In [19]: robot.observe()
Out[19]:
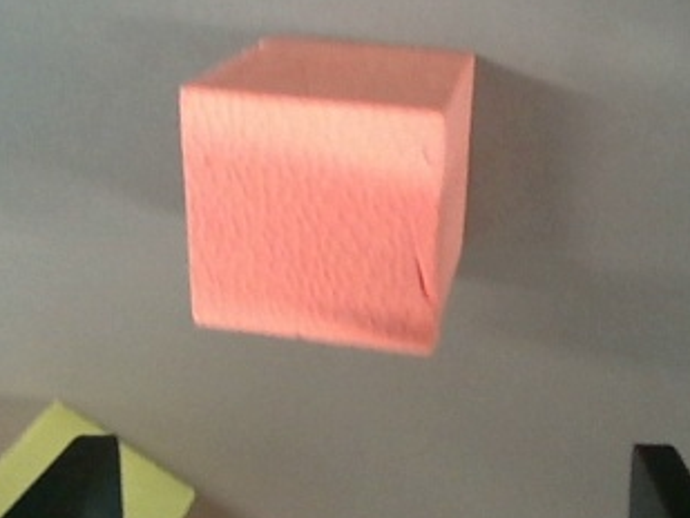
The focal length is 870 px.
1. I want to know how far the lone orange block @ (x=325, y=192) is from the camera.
approx. 19.5 cm
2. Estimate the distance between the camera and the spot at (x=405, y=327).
approx. 20.4 cm
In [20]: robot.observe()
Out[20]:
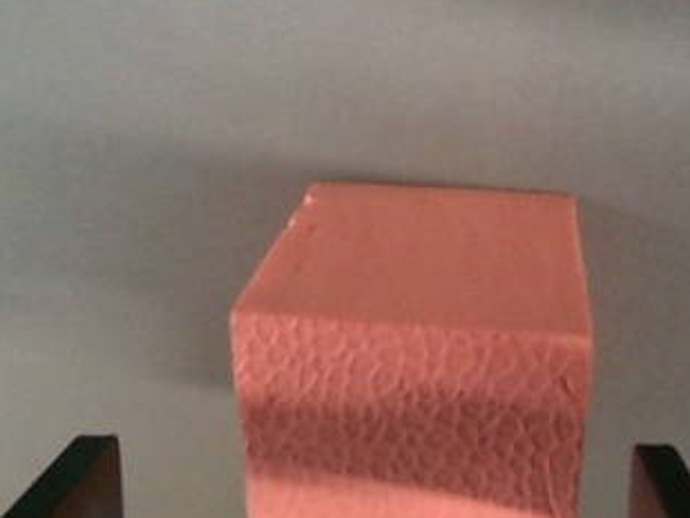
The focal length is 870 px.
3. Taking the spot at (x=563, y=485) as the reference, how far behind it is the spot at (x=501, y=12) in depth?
approx. 2.4 cm
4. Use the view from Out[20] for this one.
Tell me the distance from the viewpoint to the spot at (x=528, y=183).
approx. 19.2 cm
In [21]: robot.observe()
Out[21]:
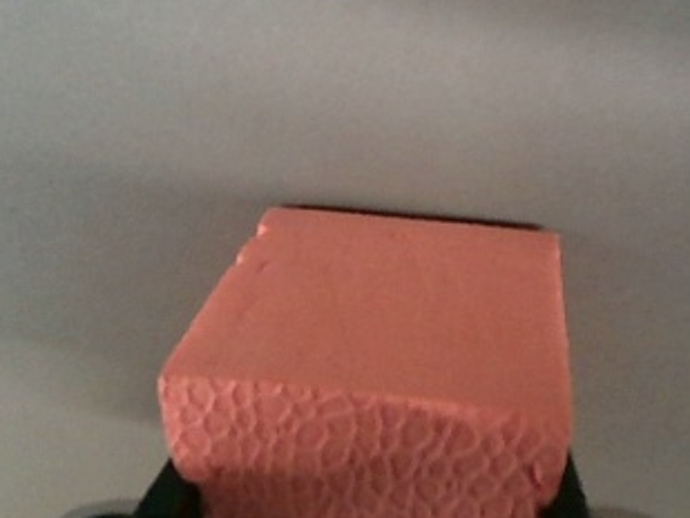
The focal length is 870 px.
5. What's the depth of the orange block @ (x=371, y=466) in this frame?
approx. 13.3 cm
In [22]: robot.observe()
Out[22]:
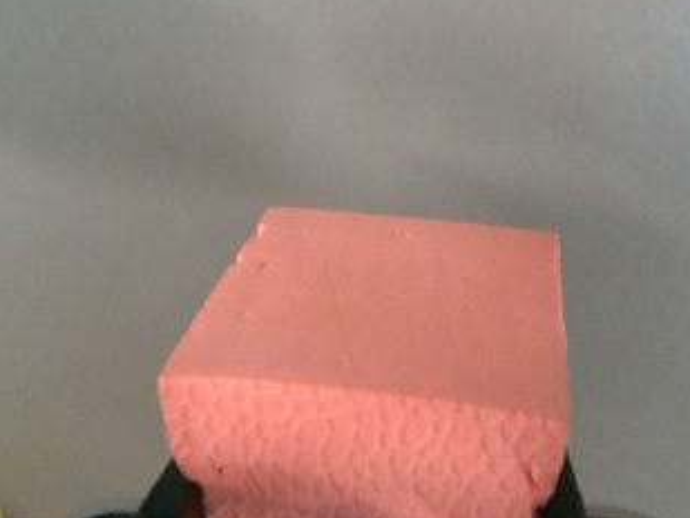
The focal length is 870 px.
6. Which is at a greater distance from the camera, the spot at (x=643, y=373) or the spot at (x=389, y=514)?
the spot at (x=643, y=373)
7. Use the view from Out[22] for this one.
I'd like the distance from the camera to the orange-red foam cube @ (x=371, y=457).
approx. 13.3 cm
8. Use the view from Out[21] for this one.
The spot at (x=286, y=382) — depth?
approx. 13.1 cm
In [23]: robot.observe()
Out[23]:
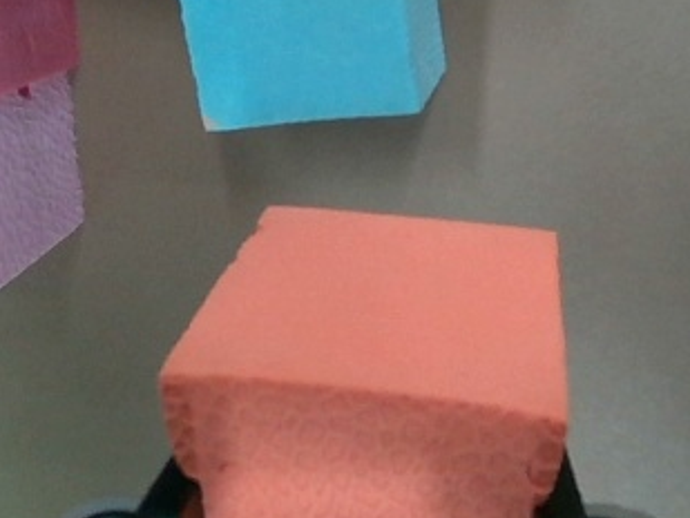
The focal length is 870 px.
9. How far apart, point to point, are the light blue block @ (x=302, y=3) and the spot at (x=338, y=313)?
approx. 10.2 cm
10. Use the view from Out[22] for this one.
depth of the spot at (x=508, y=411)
approx. 12.7 cm
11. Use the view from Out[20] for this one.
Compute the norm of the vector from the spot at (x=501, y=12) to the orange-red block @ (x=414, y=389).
approx. 8.1 cm
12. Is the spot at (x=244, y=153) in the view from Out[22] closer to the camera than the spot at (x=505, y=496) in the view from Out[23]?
no
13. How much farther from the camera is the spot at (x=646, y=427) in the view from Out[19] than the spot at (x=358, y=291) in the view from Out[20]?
11.8 cm
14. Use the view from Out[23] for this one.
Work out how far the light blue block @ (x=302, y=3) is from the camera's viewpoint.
approx. 21.8 cm
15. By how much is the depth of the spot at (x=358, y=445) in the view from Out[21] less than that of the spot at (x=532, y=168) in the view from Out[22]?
18.4 cm
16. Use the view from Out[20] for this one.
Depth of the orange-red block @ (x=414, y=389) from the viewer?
approx. 14.8 cm
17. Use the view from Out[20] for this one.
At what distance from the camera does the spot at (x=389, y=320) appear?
approx. 14.4 cm
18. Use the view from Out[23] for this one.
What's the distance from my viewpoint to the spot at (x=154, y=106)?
approx. 30.2 cm
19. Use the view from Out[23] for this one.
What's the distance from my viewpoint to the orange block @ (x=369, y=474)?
approx. 13.7 cm
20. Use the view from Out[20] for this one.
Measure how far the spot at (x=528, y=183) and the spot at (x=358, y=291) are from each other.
approx. 5.8 cm
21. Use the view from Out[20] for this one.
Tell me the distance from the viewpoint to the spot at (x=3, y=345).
approx. 23.9 cm
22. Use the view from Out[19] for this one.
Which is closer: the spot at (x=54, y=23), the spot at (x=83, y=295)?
the spot at (x=54, y=23)
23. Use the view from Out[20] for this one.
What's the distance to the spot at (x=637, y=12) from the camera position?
approx. 17.0 cm
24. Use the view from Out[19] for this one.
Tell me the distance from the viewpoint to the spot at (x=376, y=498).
approx. 31.0 cm
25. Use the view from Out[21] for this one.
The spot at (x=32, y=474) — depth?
approx. 23.1 cm
